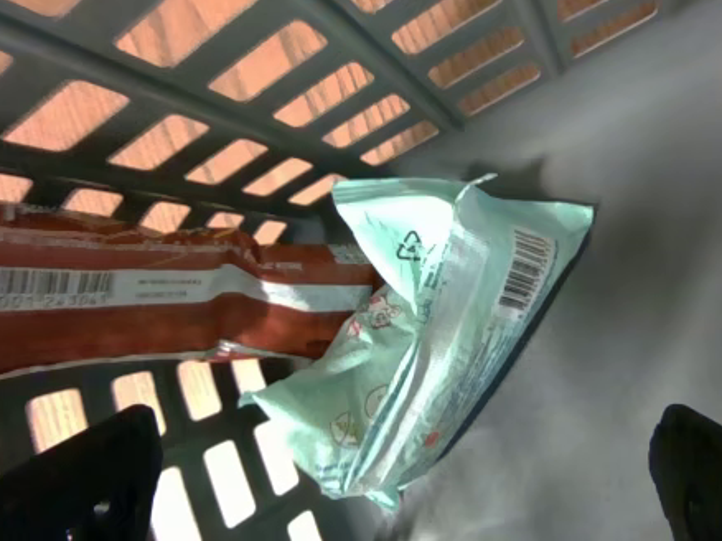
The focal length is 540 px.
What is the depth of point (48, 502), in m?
0.07
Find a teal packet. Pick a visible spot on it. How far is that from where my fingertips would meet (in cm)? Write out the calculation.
Where the fingertips would meet: at (397, 434), depth ≈ 9.5 cm
Teal packet: at (470, 251), depth ≈ 15.2 cm
Ahead = object depth - fingertip depth = 15.2 - 9.5 = 5.7 cm
Right of the fingertips ≈ 2.0 cm
Down from the fingertips ≈ -3.2 cm
Total distance = √(ahead² + right² + down²) = √(5.7² + 2.0² + (-3.2)²) = 6.8 cm
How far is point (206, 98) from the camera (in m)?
0.12
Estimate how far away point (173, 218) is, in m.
0.16
